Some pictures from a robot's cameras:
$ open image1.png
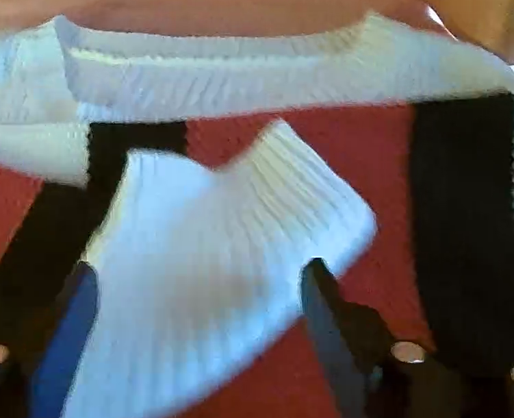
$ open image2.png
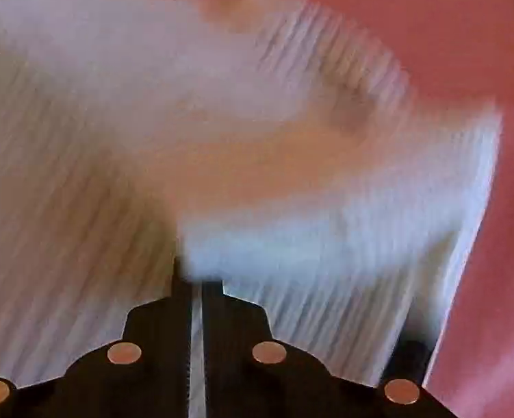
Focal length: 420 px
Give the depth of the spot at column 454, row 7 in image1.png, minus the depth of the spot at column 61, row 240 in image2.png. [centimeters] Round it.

8 cm

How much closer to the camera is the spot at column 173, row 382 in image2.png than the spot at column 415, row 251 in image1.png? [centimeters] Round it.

9 cm

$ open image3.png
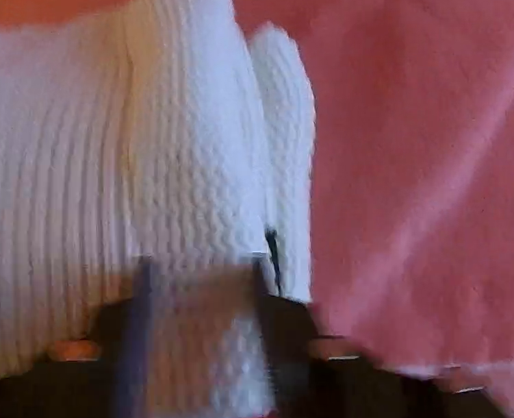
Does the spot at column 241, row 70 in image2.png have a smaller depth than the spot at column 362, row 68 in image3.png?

yes

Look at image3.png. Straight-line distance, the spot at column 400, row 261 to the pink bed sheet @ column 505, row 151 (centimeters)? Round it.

9 cm

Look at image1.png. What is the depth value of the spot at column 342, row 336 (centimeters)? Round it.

9 cm

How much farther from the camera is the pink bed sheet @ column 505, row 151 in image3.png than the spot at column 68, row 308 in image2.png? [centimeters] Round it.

6 cm

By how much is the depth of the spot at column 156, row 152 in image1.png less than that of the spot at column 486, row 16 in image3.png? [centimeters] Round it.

6 cm

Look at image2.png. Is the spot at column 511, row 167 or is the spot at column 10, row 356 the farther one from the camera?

the spot at column 511, row 167

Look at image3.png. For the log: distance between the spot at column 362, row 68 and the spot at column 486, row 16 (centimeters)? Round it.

11 cm

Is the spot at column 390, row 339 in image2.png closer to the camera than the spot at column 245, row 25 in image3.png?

yes

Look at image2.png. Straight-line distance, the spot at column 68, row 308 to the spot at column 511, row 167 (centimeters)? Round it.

23 cm

